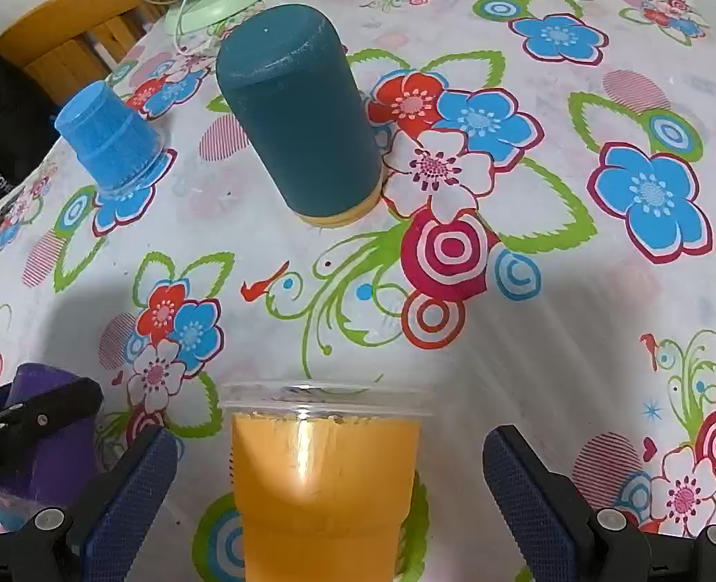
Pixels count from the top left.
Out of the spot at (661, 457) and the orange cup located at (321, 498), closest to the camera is the orange cup located at (321, 498).
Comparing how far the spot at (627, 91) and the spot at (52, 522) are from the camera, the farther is the spot at (627, 91).
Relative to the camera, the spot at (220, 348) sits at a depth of 22 cm.
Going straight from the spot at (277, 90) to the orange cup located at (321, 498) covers 15 cm.
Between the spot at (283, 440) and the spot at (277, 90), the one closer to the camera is the spot at (283, 440).
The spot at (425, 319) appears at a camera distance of 20 cm.
